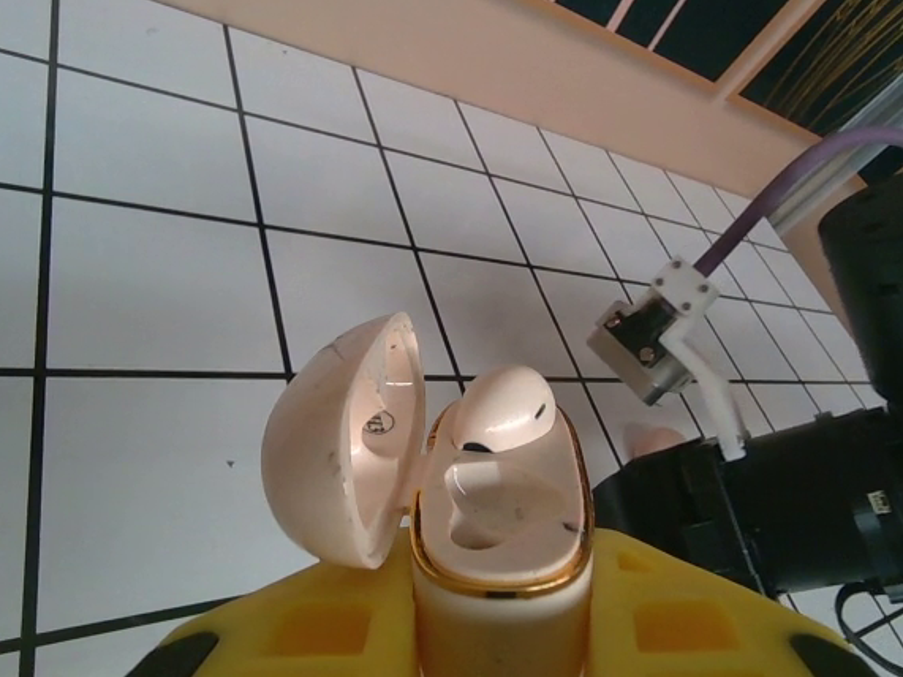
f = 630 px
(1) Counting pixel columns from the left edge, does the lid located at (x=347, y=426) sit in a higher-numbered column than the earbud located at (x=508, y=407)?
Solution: no
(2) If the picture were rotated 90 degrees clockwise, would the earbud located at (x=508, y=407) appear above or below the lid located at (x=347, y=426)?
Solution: below
